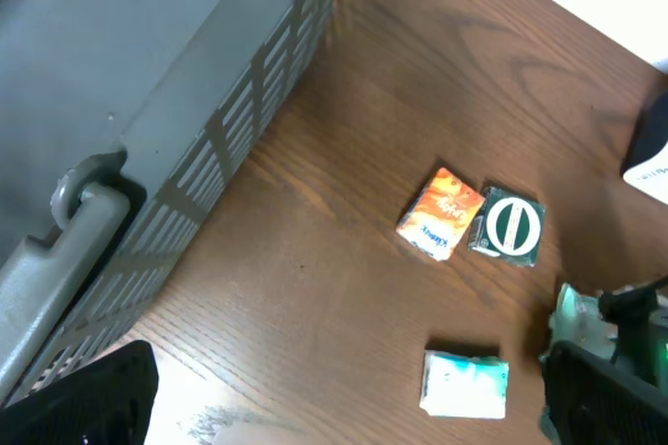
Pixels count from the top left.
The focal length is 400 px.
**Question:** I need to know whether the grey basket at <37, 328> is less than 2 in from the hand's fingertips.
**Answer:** No

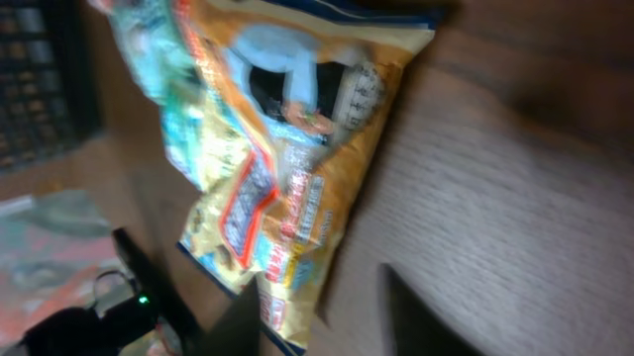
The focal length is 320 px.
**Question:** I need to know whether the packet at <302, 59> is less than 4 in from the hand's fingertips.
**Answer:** Yes

